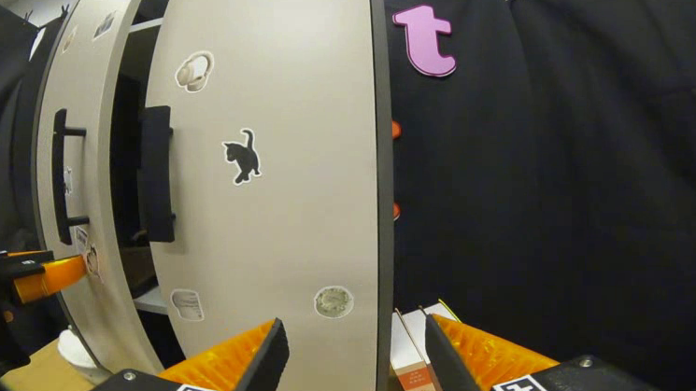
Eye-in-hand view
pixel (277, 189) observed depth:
28.3 cm
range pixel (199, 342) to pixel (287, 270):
16.8 cm
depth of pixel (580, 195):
70.5 cm
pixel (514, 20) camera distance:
85.8 cm
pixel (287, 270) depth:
29.2 cm
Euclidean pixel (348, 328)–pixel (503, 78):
92.4 cm
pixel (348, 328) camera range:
30.6 cm
